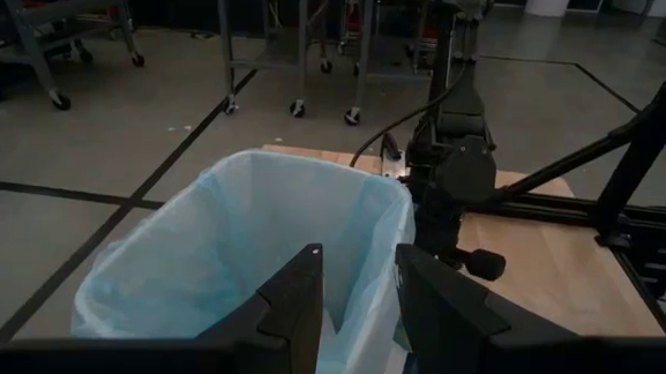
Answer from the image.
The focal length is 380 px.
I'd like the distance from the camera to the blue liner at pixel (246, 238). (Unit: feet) 1.2 ft
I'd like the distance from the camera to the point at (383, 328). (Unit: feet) 0.7 ft
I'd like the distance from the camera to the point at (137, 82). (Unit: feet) 11.6 ft
